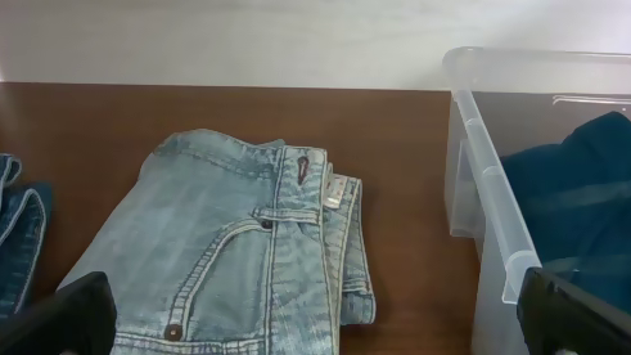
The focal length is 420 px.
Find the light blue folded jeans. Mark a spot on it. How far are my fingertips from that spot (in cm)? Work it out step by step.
Where the fingertips would meet: at (315, 293), depth ≈ 9.5 cm
Light blue folded jeans: at (234, 254), depth ≈ 29.4 cm
Forward = object depth − fingertip depth = 29.4 − 9.5 = 19.9 cm
Right of the fingertips ≈ -5.9 cm
Down from the fingertips ≈ 4.3 cm
Total distance = √(forward² + right² + down²) = √(19.9² + (-5.9)² + 4.3²) = 21.2 cm
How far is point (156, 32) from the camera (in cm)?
61.2
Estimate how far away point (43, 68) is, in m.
0.655
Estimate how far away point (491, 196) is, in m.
0.186
